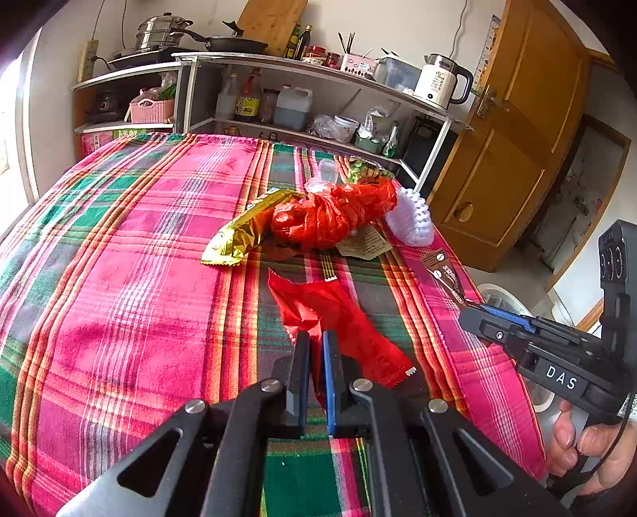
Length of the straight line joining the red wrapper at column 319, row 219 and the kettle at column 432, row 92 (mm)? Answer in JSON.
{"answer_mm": 887}
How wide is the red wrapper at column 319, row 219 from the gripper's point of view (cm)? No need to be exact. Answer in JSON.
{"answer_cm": 4}
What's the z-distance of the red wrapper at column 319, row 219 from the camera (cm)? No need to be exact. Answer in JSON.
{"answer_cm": 19}
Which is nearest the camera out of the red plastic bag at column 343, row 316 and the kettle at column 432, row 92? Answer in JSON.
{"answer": "red plastic bag"}
